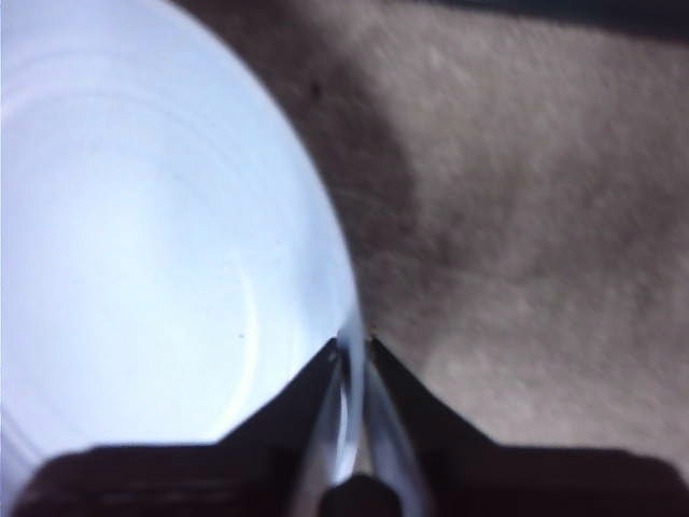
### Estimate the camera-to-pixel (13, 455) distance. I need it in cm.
18.6 cm

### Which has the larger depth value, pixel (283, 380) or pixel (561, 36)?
pixel (283, 380)

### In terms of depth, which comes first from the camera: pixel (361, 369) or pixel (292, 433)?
pixel (292, 433)

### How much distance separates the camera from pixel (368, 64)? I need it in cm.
12.8 cm

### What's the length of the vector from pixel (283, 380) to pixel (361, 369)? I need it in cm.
3.8 cm

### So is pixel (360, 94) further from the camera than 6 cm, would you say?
yes

